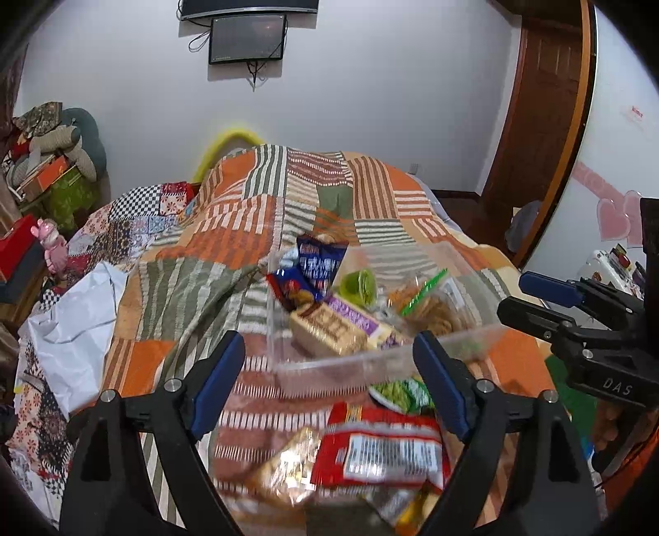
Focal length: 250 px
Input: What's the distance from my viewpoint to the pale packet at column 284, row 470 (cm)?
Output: 14.6 cm or so.
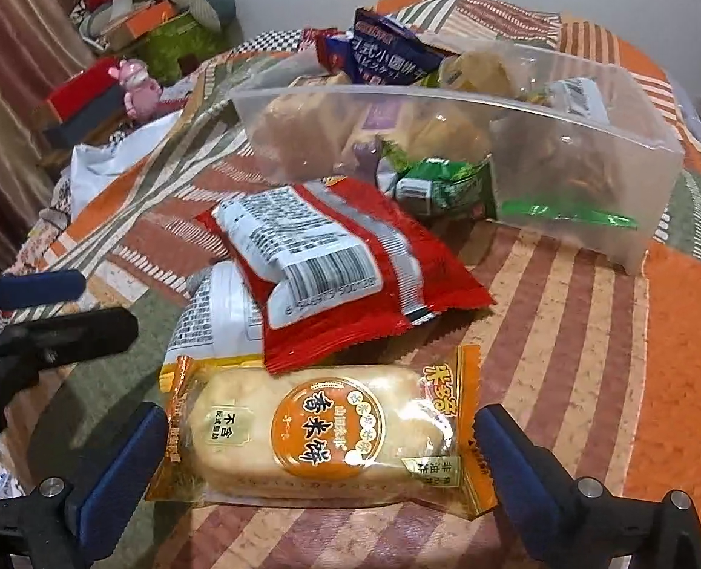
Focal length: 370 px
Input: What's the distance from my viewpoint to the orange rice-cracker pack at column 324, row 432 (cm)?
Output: 9.5 cm or so.
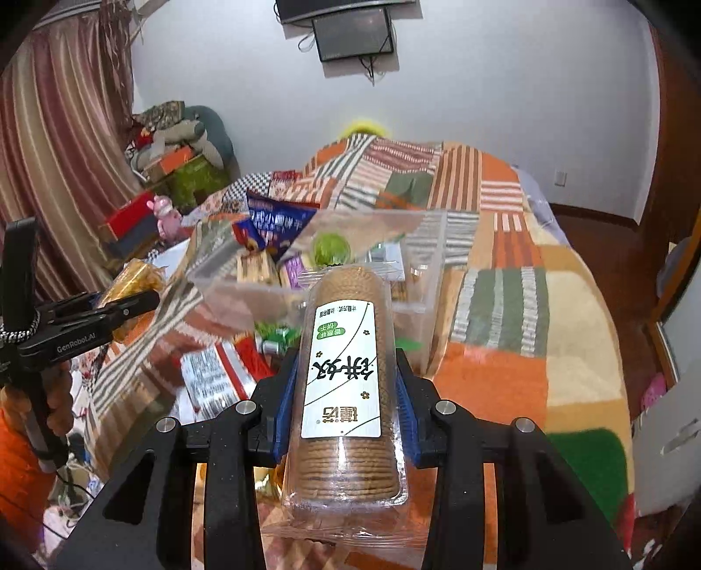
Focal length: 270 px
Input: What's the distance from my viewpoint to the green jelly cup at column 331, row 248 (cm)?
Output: 32.4 cm or so.
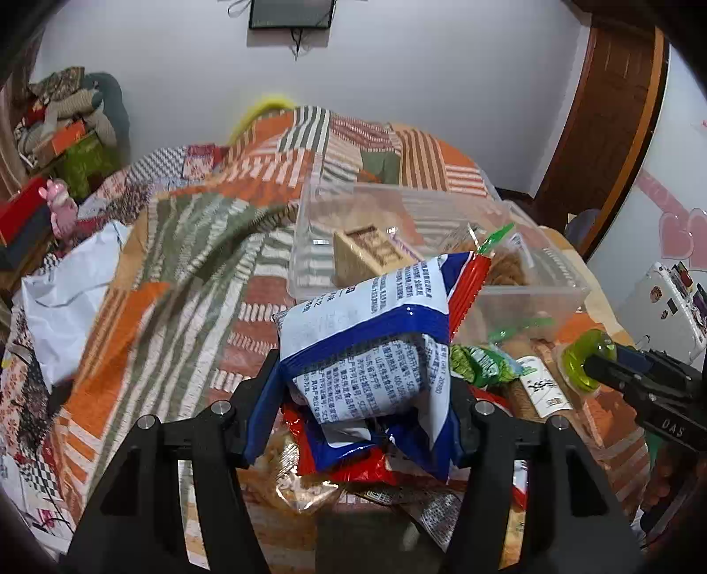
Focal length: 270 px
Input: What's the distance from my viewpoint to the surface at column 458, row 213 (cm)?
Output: 29.0 cm or so.
